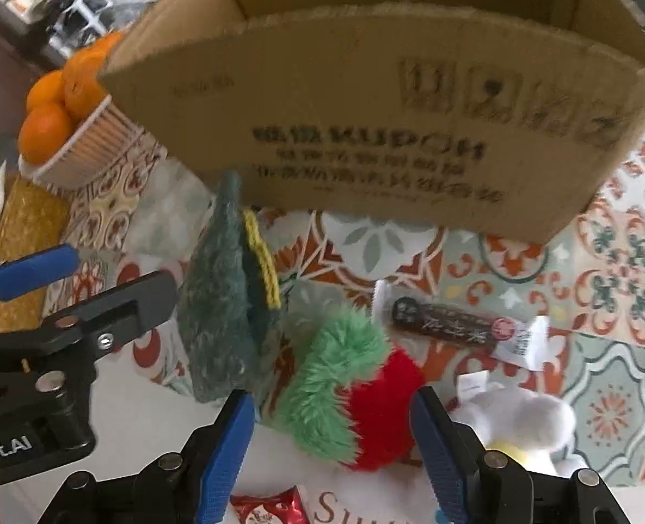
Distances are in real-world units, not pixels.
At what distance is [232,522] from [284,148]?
247mm

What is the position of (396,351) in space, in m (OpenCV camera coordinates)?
(0.035, 0.042, 0.152)

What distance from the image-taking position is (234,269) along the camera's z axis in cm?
17.0

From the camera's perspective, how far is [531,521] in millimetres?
43

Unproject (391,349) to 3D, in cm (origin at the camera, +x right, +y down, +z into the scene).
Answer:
(3.1, 3.9, 14.6)

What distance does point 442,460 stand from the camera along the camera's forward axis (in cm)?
7.5

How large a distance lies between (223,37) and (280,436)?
8.48 inches

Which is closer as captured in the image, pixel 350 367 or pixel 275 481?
pixel 350 367

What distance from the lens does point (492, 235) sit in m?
0.196

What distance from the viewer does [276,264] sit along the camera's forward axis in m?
0.232

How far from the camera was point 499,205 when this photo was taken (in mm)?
157

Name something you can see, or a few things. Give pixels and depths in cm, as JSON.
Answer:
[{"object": "sponge", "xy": [222, 303], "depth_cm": 16.6}, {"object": "white plush toy", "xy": [522, 423], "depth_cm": 11.2}, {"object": "plush strawberry", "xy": [353, 396], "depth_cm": 13.7}, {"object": "red candy wrapper", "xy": [277, 513], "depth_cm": 16.1}, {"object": "black sachet", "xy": [456, 325], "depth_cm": 17.4}]

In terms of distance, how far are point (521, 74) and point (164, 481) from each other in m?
0.149

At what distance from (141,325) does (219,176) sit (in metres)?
0.130

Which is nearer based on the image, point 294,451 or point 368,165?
point 368,165

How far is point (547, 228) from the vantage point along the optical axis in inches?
6.30

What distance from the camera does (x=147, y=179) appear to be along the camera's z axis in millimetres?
301

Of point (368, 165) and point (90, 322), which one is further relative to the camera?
point (368, 165)
